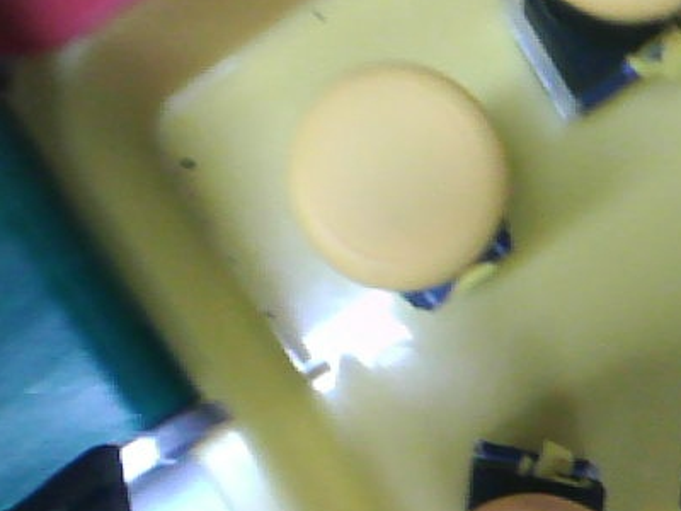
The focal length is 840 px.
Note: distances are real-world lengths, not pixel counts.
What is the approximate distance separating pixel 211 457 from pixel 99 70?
0.095 meters

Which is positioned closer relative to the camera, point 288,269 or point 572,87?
point 572,87

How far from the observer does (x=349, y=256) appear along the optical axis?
0.144m

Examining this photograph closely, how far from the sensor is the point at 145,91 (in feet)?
0.722

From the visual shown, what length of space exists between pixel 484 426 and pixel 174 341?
0.271ft

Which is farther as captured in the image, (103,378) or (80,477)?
(103,378)

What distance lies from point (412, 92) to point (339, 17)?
8.8 centimetres

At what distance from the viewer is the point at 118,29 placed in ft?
0.665

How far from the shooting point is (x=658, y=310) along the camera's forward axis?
208mm

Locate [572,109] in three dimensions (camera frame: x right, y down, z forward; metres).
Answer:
(0.056, -0.035, 0.201)

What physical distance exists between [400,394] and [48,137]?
0.105 meters

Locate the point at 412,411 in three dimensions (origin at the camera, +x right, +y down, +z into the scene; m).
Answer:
(0.019, 0.040, 0.216)

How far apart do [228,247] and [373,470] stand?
0.070 meters

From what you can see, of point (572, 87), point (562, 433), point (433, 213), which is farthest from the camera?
point (562, 433)

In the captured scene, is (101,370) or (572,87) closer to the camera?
(101,370)

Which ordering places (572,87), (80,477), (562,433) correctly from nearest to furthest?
1. (80,477)
2. (572,87)
3. (562,433)

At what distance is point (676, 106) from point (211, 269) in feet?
0.412

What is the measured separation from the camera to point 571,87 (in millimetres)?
188

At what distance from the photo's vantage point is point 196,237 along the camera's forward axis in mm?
221

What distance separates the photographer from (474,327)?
0.215 meters

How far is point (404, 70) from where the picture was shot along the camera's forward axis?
14.4cm

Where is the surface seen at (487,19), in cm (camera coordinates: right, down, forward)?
(3.8, -6.1, 21.7)

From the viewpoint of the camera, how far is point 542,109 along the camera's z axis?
0.215 metres
